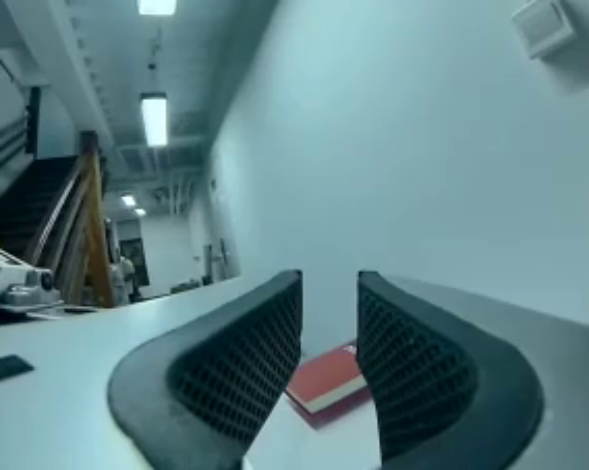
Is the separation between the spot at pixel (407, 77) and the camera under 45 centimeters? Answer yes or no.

No

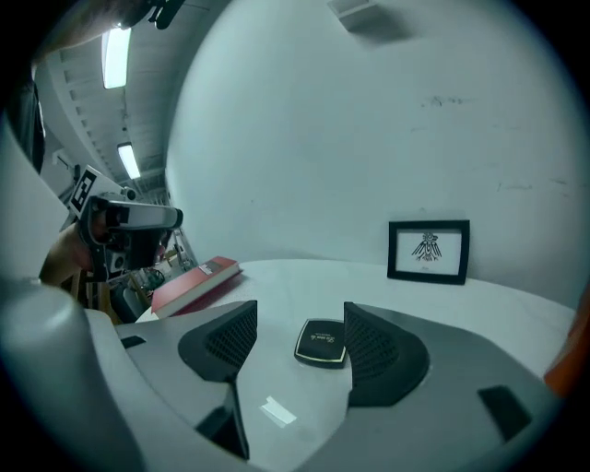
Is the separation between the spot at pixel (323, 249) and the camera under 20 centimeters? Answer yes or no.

No

